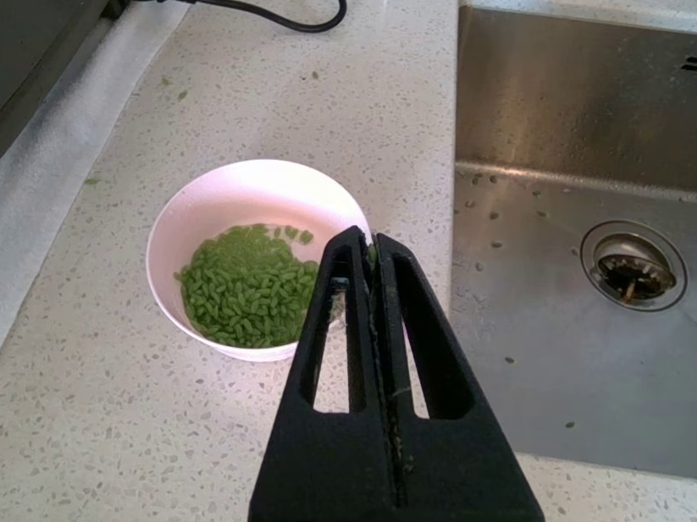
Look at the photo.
### How far off is pixel [261, 223] from the bowl at [246, 200]? Use centimeters.
2 cm.

### How much distance separates the camera from the bowl at [246, 200]? Use centimeters.
31 cm.

### From this vantage point, how far off is pixel [501, 287]? Use centimeters.
54 cm.

### In this photo, does pixel [179, 128] lie less than 49 cm from the point the shot was taken from? Write 1 for yes and 0 for no.
1

### Depth reading at pixel [118, 58]? Use centimeters.
39 cm.

